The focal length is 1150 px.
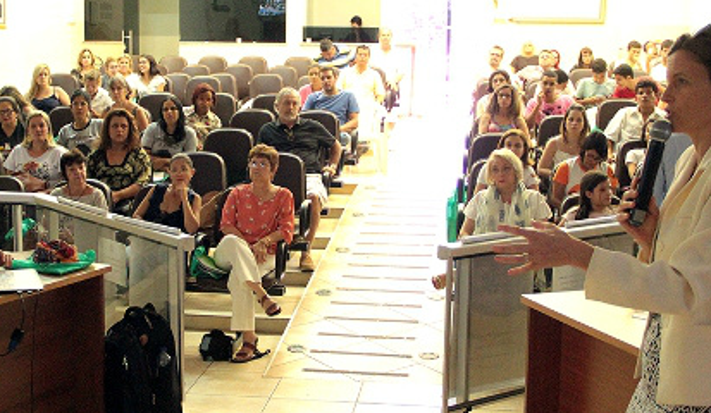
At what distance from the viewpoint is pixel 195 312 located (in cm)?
695

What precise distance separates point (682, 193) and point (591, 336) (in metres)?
1.88

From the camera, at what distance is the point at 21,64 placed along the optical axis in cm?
1540

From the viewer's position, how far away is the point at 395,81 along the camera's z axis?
15.7m

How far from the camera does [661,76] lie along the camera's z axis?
1551 centimetres

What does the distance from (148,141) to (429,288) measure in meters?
2.38

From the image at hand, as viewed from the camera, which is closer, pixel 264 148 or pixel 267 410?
pixel 267 410

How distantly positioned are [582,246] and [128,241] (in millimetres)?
3039

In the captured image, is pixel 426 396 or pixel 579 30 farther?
pixel 579 30

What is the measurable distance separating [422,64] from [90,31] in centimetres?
547

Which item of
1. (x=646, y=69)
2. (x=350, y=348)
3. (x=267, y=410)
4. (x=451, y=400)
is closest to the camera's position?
(x=451, y=400)

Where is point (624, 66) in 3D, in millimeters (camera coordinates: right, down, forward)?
(2729, -1424, 11805)

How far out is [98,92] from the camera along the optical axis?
1132cm

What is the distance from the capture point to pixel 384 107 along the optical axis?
1360cm

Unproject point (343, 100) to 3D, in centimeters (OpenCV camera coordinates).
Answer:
(-12, -100, 1088)

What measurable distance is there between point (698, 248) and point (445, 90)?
1760 cm

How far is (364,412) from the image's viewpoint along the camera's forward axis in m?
5.59

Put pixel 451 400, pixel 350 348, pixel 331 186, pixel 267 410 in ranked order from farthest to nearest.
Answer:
1. pixel 331 186
2. pixel 350 348
3. pixel 267 410
4. pixel 451 400

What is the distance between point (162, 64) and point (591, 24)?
6.99 meters

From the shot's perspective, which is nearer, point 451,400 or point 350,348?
point 451,400

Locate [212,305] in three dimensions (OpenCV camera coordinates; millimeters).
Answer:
(-900, 623, 7171)

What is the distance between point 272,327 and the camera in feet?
22.9

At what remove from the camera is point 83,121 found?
8843 millimetres
